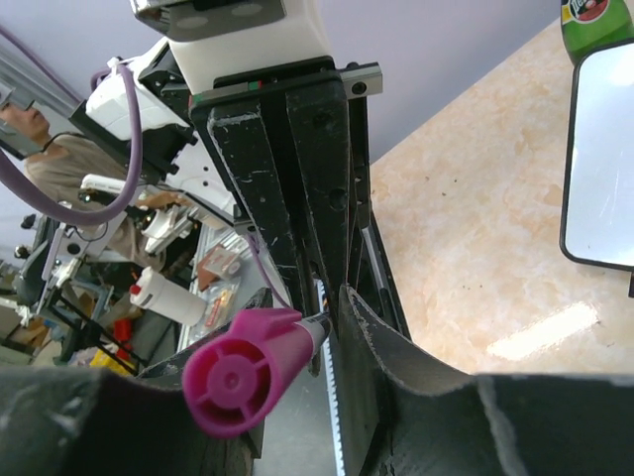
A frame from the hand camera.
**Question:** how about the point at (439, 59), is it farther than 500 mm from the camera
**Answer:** Yes

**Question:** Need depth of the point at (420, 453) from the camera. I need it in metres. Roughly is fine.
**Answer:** 0.05 m

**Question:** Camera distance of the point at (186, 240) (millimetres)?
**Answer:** 1467 mm

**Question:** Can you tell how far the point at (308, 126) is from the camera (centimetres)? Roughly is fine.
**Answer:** 14 cm

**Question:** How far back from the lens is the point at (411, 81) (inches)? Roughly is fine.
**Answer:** 30 in

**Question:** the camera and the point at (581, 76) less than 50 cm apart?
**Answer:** Yes

